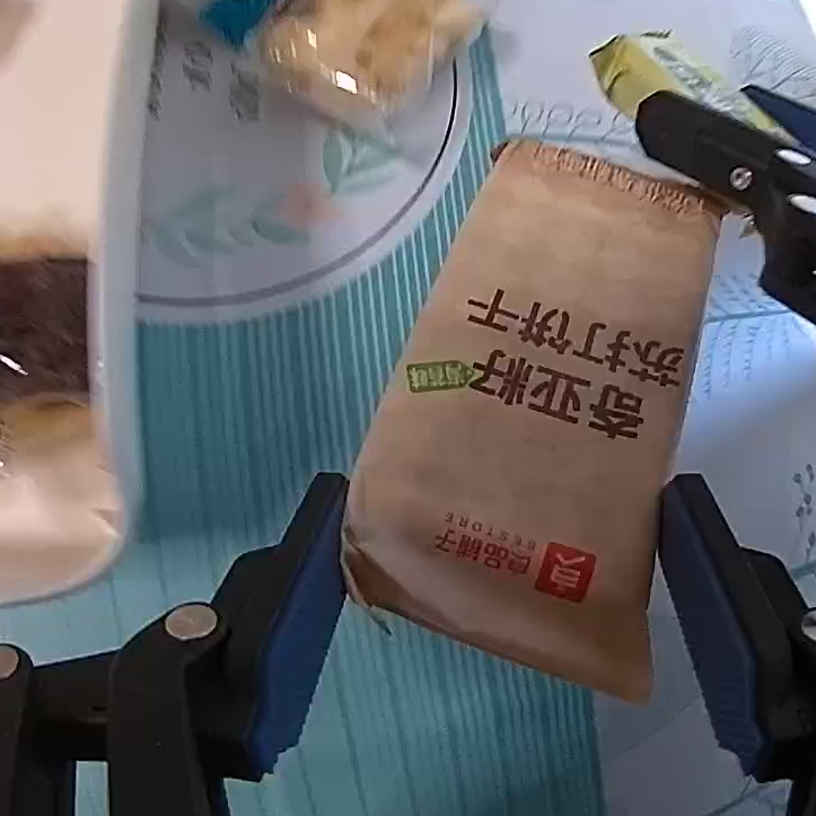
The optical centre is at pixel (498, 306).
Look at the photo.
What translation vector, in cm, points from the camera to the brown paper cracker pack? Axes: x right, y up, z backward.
(0.9, -1.3, -12.5)
